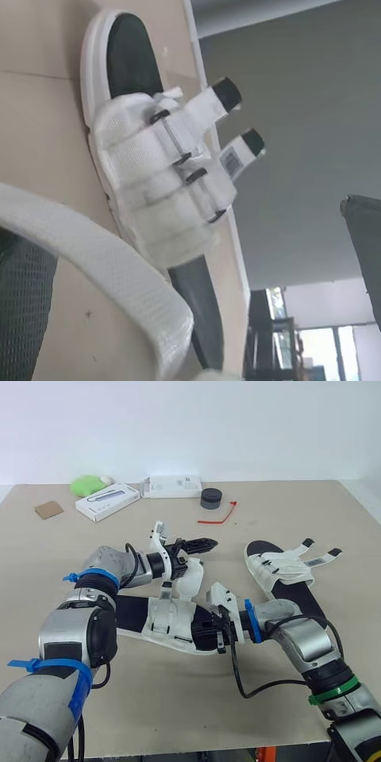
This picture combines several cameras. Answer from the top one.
> From where the camera stands, is point (x=208, y=282) or point (x=183, y=320) closer?
point (x=183, y=320)
> Is it point (x=153, y=278) or point (x=40, y=28) that's farther from the camera?
point (x=40, y=28)
> Looking at this photo, what's the depth of point (x=127, y=108)? I need it in cm.
23.0
> What is the distance between point (x=208, y=282) and point (x=153, y=278), measured point to point? I need it in cm.
28.8
> how far apart point (x=123, y=172) and point (x=40, y=28)
I need it in cm.
9.1
